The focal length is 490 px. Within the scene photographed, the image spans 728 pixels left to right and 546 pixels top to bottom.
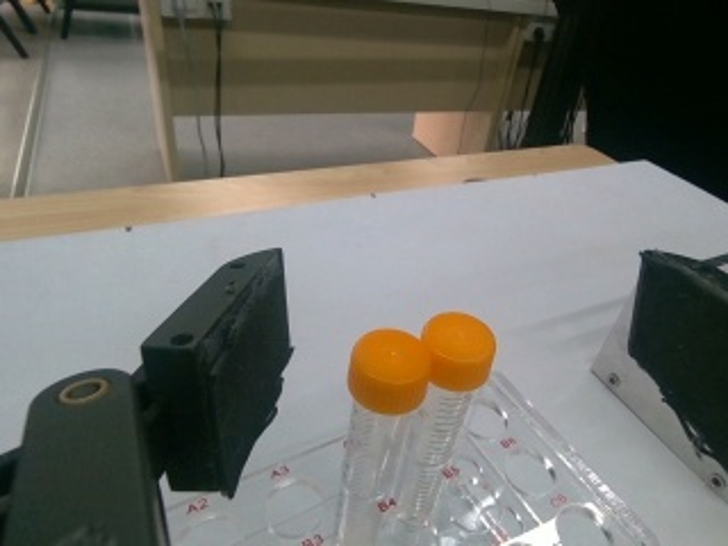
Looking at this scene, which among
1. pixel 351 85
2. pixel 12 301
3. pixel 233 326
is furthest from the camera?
pixel 351 85

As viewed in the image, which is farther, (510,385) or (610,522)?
(510,385)

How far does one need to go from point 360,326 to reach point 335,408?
64 millimetres

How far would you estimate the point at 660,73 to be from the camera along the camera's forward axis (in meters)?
1.19

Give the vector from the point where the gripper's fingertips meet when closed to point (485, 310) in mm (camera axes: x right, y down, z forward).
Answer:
(63, 19, 222)

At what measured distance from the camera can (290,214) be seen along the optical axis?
0.41 m

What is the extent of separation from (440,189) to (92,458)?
17.30 inches

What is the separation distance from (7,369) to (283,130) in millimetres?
2162

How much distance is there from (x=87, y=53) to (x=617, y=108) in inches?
116.78

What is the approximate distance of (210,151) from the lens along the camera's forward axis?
173.9cm

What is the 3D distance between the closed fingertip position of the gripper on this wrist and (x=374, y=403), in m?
0.03

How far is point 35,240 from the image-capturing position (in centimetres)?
34.8

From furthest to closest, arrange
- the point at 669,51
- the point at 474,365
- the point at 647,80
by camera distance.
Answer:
1. the point at 647,80
2. the point at 669,51
3. the point at 474,365

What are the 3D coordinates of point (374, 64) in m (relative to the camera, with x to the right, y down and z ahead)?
(0.035, -0.657, 1.554)

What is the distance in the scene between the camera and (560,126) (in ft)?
4.91

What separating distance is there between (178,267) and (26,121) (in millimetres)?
2291

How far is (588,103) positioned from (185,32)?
1169 mm

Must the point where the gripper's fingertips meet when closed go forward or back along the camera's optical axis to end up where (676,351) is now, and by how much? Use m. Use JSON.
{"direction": "back", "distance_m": 0.026}

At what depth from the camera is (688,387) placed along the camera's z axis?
0.08 meters

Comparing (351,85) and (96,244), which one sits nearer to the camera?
(96,244)

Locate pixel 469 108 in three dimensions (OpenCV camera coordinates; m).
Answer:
(0.384, -0.595, 1.749)

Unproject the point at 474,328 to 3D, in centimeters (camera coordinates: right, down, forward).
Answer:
(3.1, 1.6, 13.5)

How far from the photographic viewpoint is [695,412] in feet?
0.26

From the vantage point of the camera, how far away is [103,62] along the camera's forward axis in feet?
9.53

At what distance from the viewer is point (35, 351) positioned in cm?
27.1

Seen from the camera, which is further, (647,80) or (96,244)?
(647,80)

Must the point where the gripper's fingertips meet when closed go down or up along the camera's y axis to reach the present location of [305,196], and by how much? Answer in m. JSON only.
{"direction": "up", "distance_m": 0.078}
